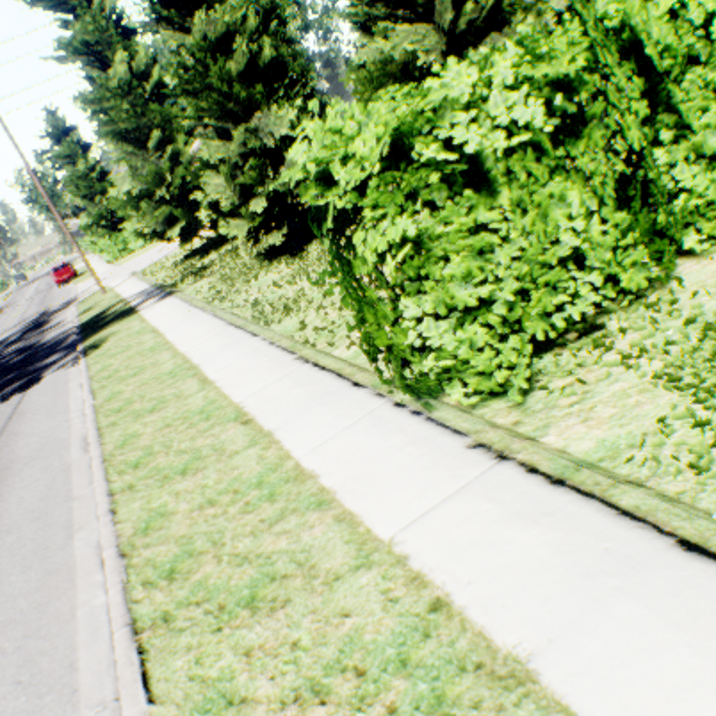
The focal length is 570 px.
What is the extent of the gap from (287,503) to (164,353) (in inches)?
296

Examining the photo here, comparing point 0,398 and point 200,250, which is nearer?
point 0,398

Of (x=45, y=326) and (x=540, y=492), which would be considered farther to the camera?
(x=45, y=326)

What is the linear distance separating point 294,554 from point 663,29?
17.9 ft

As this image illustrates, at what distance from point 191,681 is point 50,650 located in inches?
73.1

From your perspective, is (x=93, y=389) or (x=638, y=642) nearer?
(x=638, y=642)

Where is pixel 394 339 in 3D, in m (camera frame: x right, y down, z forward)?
(0.31, -0.16, 5.20)

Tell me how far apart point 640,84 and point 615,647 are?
476 cm

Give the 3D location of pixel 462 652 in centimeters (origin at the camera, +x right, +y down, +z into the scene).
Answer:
(56, 162, 313)

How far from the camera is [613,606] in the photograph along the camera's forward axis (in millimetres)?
3080

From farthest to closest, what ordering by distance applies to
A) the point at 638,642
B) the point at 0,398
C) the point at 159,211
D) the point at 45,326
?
the point at 45,326
the point at 159,211
the point at 0,398
the point at 638,642

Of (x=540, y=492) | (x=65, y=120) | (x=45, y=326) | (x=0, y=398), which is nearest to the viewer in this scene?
(x=540, y=492)

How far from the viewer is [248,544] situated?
185 inches

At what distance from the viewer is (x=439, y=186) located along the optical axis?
469cm

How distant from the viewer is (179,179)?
21291 mm

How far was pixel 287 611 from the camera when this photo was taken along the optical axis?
12.6 ft

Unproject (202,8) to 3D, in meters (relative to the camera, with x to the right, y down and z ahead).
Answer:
(-3.87, -8.54, 14.00)

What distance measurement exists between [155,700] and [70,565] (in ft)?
9.04

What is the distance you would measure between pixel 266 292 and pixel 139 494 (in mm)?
7588

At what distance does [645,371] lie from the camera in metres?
5.01

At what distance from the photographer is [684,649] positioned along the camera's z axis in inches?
109

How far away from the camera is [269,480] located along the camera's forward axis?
551 cm

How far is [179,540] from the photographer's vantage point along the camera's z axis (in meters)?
5.15
